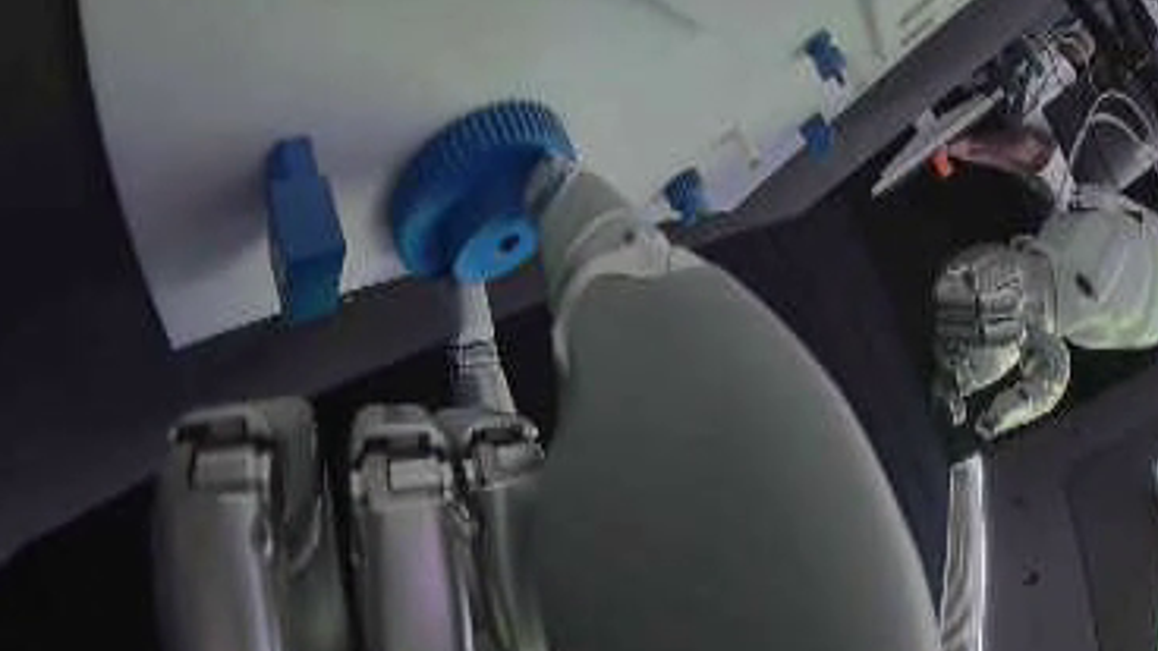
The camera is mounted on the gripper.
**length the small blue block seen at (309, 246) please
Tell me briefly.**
around 0.032 meters

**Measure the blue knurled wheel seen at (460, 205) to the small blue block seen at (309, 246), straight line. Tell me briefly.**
About 0.048 meters, straight-line.

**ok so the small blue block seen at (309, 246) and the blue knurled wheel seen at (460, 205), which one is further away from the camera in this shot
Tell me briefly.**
The blue knurled wheel is further away.

